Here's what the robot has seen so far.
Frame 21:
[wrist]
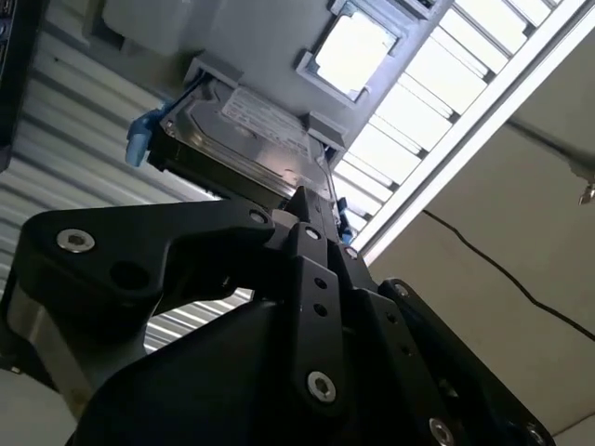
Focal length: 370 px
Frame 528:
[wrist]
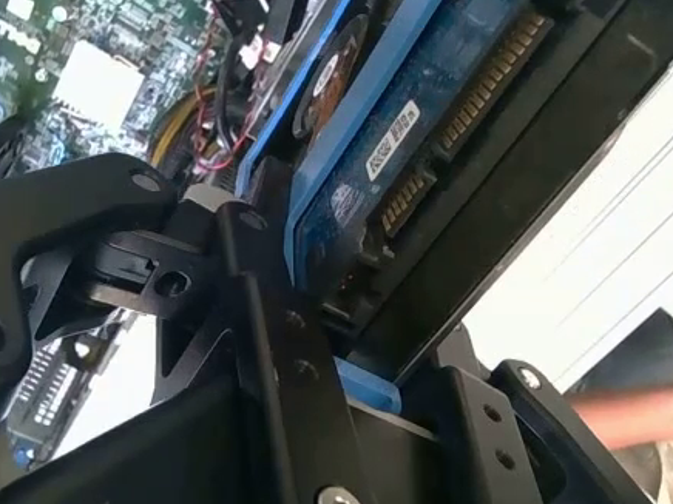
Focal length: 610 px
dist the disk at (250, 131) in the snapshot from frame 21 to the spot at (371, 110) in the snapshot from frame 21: 5.2 inches
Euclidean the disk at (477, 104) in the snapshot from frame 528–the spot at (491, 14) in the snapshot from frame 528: 0.6 inches
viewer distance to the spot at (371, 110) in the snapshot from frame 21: 11.8 inches
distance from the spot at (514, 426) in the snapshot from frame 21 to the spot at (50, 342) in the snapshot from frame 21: 3.7 inches
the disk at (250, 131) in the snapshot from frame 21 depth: 8.3 inches
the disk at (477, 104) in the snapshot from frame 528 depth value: 3.7 inches
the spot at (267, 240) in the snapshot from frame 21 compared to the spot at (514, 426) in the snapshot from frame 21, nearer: the spot at (514, 426) in the snapshot from frame 21
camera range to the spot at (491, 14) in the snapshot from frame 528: 3.8 inches
